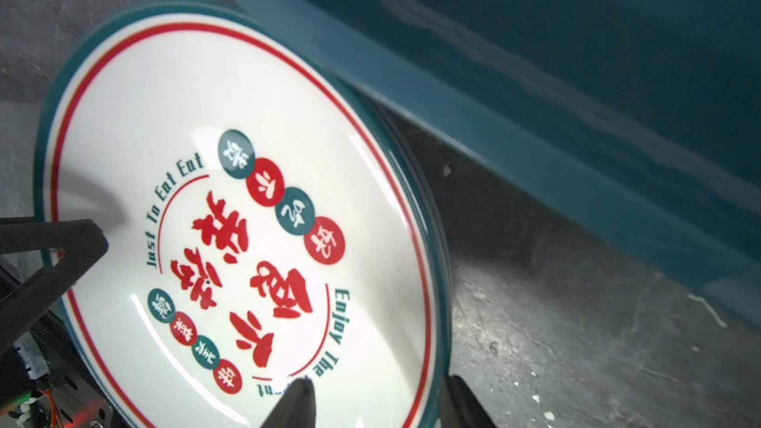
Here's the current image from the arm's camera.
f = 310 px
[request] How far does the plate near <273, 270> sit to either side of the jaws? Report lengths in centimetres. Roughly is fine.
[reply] 4 cm left.
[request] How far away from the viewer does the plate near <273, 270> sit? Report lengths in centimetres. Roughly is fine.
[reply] About 13 cm.
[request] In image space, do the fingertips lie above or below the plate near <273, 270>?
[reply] Below.
